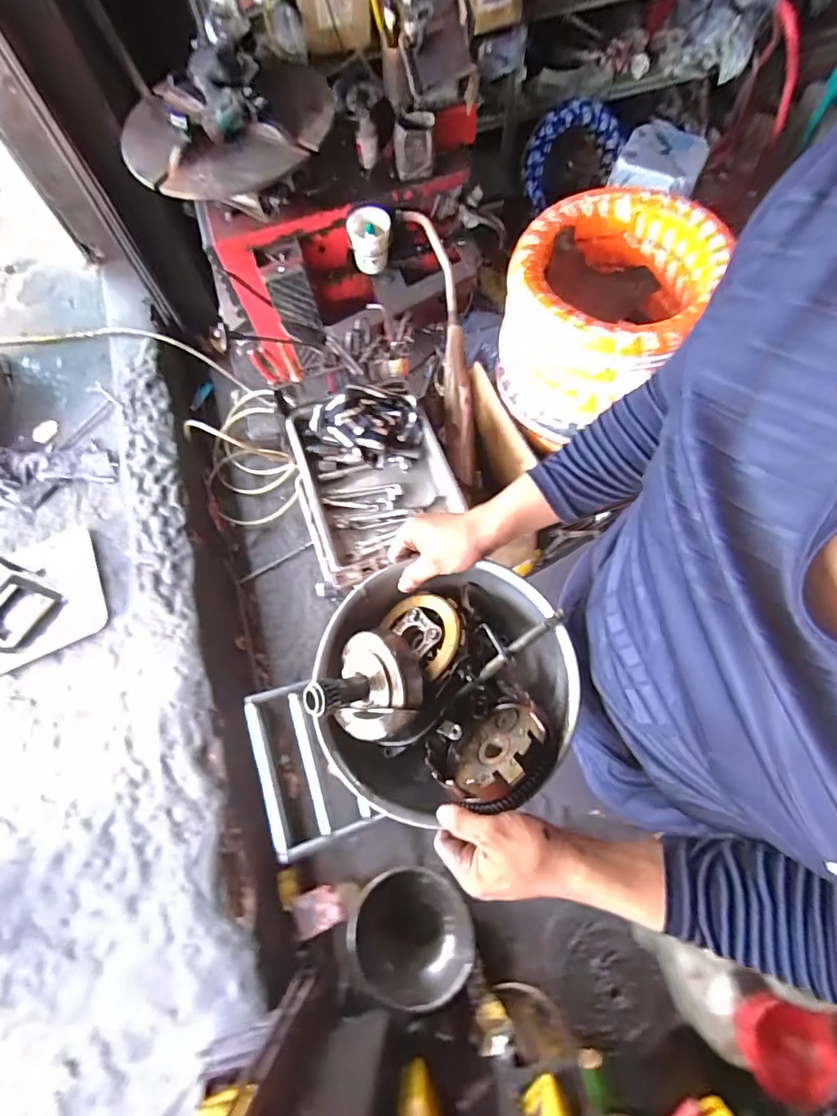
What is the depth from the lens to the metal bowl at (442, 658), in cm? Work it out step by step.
Opposite edges: (303, 695), (579, 695)
True size across the line of sight ~ 28.3 cm
Size in pixels = 579 - 303 = 276 px
Focal length ~ 480 px
Distance from the camera = focal length * true size / size in pixels = 480 * 28.3 / 276 = 49.2 cm
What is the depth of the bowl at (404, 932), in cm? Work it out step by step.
Opposite edges: (411, 867), (411, 1014)
True size across the line of sight ~ 36.3 cm
Size in pixels = 1014 - 867 = 147 px
Distance from the camera = focal length * true size / size in pixels = 480 * 36.3 / 147 = 118.5 cm
